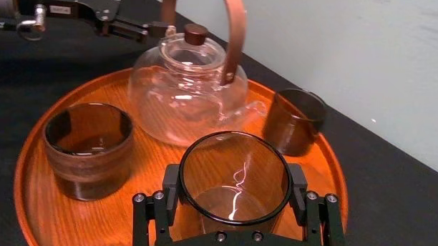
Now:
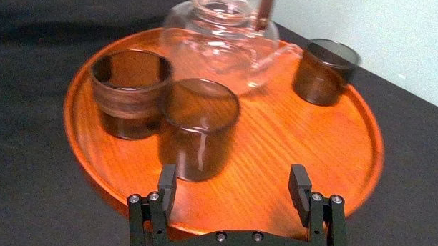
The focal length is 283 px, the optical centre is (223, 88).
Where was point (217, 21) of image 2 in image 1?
[184, 73]
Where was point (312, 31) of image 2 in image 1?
[288, 71]
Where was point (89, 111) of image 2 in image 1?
[46, 167]
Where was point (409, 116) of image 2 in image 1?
[379, 165]
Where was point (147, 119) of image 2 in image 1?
[104, 180]
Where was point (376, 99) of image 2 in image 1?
[347, 146]
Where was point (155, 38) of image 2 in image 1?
[126, 78]
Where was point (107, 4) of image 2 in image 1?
[82, 38]
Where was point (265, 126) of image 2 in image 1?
hidden
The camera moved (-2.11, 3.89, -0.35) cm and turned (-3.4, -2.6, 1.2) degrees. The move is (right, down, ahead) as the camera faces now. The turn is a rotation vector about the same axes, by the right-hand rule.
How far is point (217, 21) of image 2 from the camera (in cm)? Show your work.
In image 1: (184, 73)
Lens distortion: small
Without the rotation = (184, 73) rotated by (3.4, 2.6, -1.2) degrees = (196, 57)
Parallax in y = 57 − 21 = 36 px
Pixels from centre = 57 − 88 = -31 px
Depth = (focal length × move down − pixels from centre × move ahead) ÷ parallax = (283 × 3.89 − (-31) × (-0.35)) ÷ 36 = (1100.87 − 10.85) ÷ 36 = 1090.02 ÷ 36 = 30.3 cm
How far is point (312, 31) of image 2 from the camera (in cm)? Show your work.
In image 1: (288, 71)
Lens distortion: small
Without the rotation = (288, 71) rotated by (3.4, 2.6, -1.2) degrees = (302, 52)
Parallax in y = 52 − 31 = 21 px
Pixels from centre = 52 − 88 = -36 px
Depth = (focal length × move down − pixels from centre × move ahead) ÷ parallax = (283 × 3.89 − (-36) × (-0.35)) ÷ 21 = (1100.87 − 12.6) ÷ 21 = 1088.27 ÷ 21 = 51.8 cm
